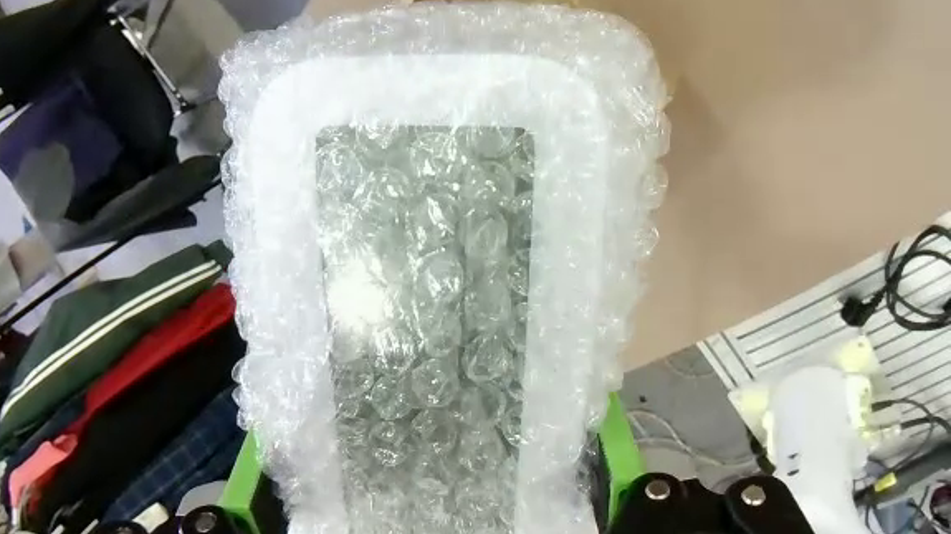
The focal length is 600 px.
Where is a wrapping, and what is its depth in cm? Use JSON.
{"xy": [445, 179], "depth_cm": 9.8}
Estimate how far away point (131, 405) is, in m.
1.16
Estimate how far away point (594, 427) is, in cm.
11.1
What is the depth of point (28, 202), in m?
1.67
